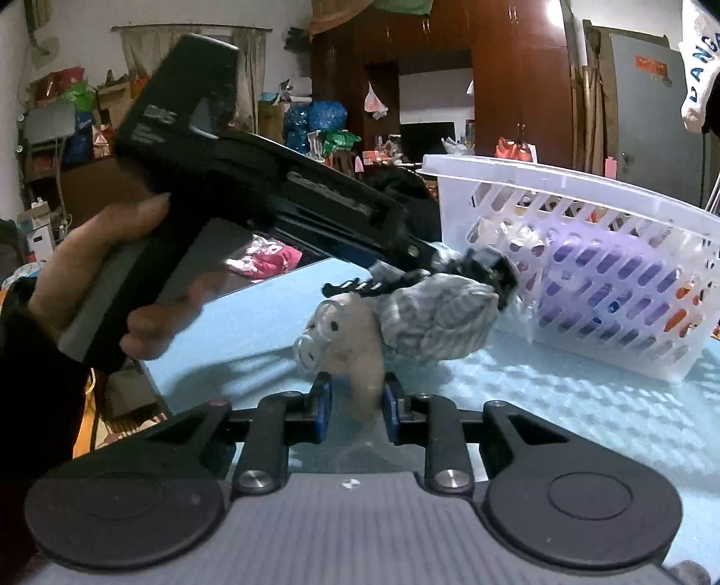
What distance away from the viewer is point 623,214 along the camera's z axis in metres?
0.15

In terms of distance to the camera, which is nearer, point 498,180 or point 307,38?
point 498,180

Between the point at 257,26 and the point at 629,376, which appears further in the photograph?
the point at 257,26

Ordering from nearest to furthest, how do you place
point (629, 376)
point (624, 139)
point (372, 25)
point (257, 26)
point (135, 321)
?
point (135, 321) → point (629, 376) → point (624, 139) → point (372, 25) → point (257, 26)

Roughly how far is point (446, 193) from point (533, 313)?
0.11m

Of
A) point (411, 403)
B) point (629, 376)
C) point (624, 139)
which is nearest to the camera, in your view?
point (411, 403)

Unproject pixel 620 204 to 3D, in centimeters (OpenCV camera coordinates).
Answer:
(15.5, -5.8, 14.6)

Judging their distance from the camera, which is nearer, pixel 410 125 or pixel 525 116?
pixel 525 116

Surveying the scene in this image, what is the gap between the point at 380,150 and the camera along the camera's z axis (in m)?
2.92

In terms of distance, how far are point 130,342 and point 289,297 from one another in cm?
18.0

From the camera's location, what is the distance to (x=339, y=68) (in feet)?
9.05

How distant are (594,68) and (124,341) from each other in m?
3.02

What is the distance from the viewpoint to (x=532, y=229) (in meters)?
0.20

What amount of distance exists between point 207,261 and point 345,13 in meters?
3.60

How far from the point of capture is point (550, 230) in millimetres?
192

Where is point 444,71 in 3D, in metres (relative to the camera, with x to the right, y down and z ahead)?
(0.816, -2.161, 2.529)

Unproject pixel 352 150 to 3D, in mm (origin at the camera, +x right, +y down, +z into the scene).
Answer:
(-53, -1419, 2916)

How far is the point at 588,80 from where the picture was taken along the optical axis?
1643mm

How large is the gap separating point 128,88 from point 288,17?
213.0 cm

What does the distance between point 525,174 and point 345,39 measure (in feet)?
11.30

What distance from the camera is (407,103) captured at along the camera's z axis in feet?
9.70

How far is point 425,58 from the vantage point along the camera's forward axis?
2252 mm

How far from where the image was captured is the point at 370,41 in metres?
2.40
